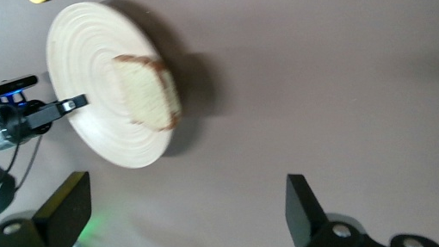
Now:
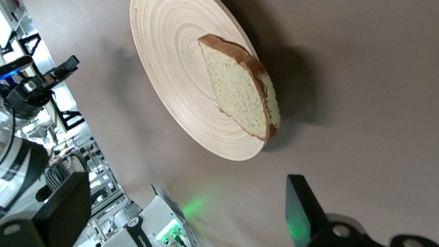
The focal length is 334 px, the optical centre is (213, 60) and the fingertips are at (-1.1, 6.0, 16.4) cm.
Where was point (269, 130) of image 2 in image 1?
[170, 118]
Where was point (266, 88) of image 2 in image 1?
[166, 81]
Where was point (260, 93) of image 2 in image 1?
[161, 85]
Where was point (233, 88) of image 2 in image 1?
[141, 91]
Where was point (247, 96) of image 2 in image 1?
[152, 93]
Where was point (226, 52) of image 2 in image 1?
[135, 62]
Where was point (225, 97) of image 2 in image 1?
[135, 105]
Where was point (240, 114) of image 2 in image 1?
[148, 115]
